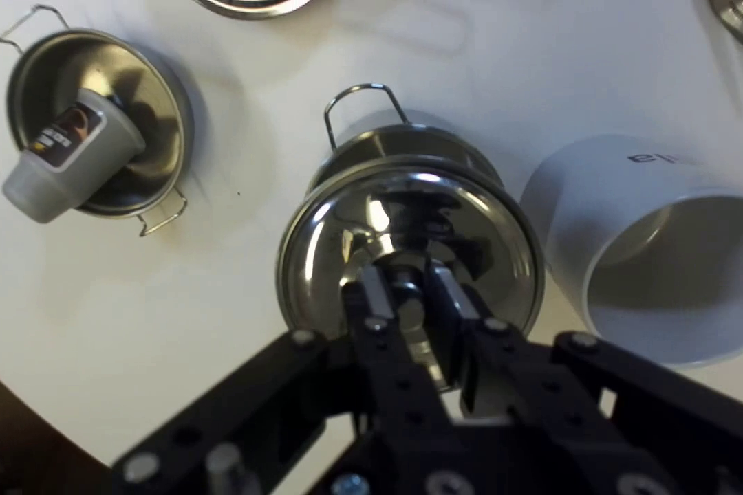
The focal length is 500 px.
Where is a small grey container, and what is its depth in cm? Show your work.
Pixel: (96, 158)
Endpoints: (24, 213), (121, 110)
Span in pixels = sqrt((121 - 24)^2 + (213 - 110)^2) = 141 px
Physical span: about 7.3 cm
Distance from the camera = focal length * physical span / span in pixels = 500 * 7.3 / 141 = 25.9 cm
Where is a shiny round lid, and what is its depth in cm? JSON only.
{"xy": [344, 207], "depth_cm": 18.4}
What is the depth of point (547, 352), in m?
0.121
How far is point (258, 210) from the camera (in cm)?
31.8
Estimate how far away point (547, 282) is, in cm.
31.2
